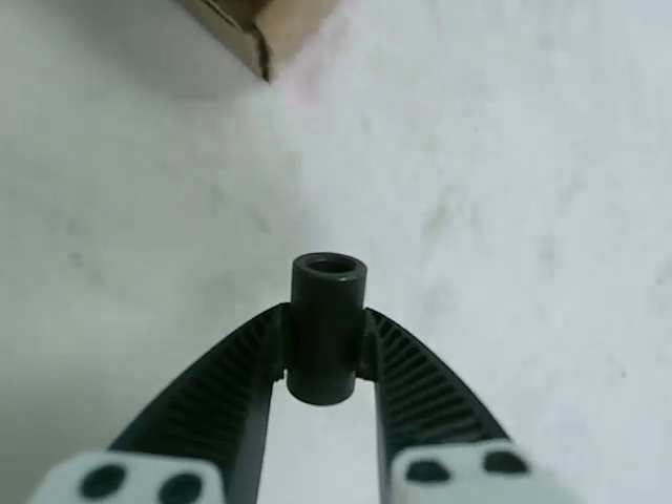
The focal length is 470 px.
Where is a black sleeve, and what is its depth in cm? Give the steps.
Pixel: (327, 316)
Edge pixels: (318, 405), (332, 253)
Size in pixels = sqrt((332 - 318)**2 + (405 - 253)**2) = 153 px
Physical size ~ 4.3 cm
Distance = focal length * physical size / size in pixels = 470 * 4.3 / 153 = 13.2 cm
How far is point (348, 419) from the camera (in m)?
0.20
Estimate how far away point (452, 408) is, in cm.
9.3
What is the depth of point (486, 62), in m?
0.19
